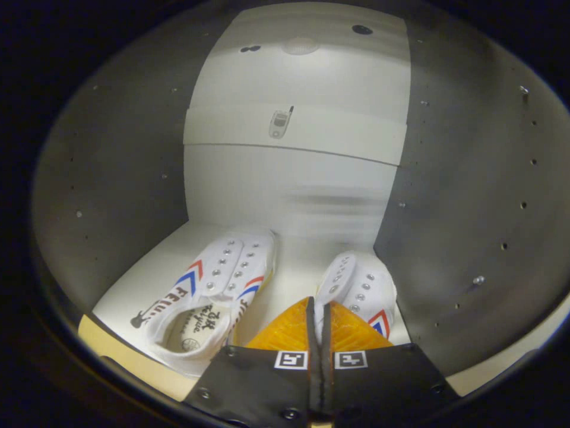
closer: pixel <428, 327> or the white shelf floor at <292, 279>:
Pixel <428, 327>
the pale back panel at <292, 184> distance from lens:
0.281 meters
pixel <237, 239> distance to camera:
0.250 meters
